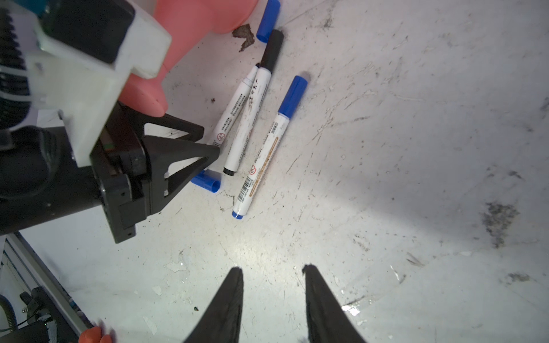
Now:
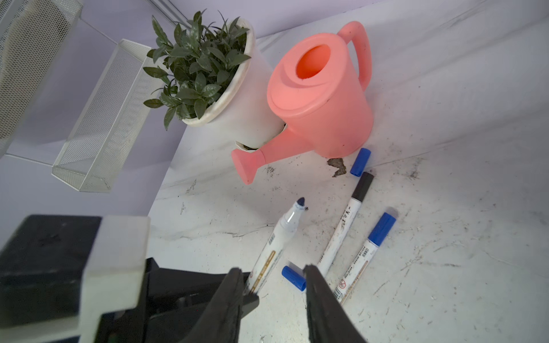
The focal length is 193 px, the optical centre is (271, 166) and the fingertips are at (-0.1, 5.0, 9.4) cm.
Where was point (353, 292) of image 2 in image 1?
[266, 177]
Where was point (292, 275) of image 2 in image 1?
[203, 180]
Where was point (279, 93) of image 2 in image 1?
out of view
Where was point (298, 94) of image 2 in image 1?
out of view
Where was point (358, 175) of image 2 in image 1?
[267, 37]
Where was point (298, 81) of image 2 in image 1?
out of view
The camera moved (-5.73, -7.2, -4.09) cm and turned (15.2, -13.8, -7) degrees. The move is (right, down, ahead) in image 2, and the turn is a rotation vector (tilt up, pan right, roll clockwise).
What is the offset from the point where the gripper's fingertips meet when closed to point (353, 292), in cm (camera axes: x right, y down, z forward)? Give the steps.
In image 1: (266, 177)
Lens distortion: small, but non-square pixels can throw off triangulation
Estimated depth ≈ 21.8 cm
Right of the camera ≈ 9.3 cm
Down from the camera ≈ 13.4 cm
Offset = (right, down, depth) − fingertips = (9.3, 13.4, 21.8) − (-0.1, 5.0, 9.4) = (9.4, 8.4, 12.4) cm
Between the fingers? no
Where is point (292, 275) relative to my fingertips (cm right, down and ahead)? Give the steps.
In image 1: (203, 180)
Lens distortion: small, but non-square pixels can throw off triangulation
Estimated depth ≈ 25.4 cm
Right of the camera ≈ 2.8 cm
Down from the camera ≈ 13.6 cm
Offset = (right, down, depth) − fingertips = (2.8, 13.6, 25.4) − (-0.1, 5.0, 9.4) = (2.9, 8.6, 16.0) cm
Between the fingers? no
